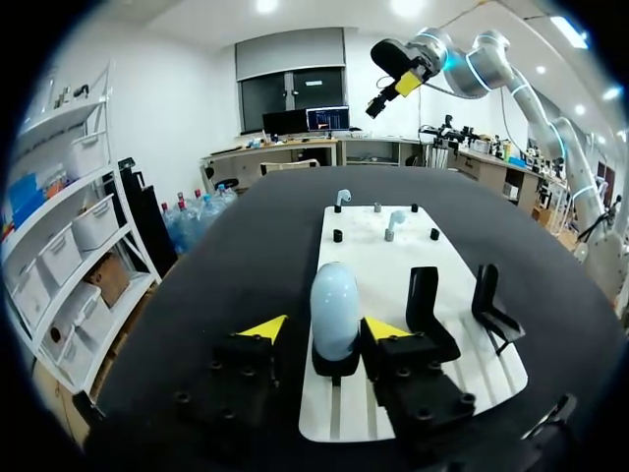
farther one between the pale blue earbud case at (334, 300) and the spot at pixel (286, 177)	The spot at pixel (286, 177).
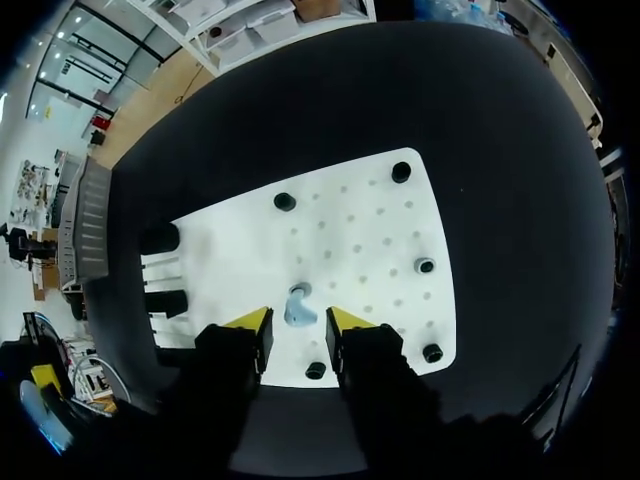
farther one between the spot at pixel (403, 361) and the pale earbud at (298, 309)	The pale earbud at (298, 309).
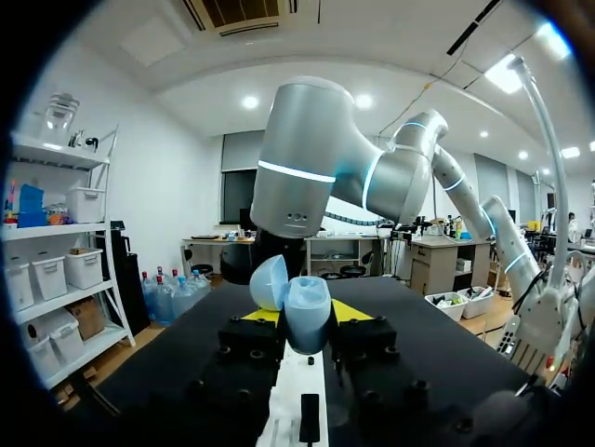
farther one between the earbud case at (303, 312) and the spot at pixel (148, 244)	The spot at pixel (148, 244).
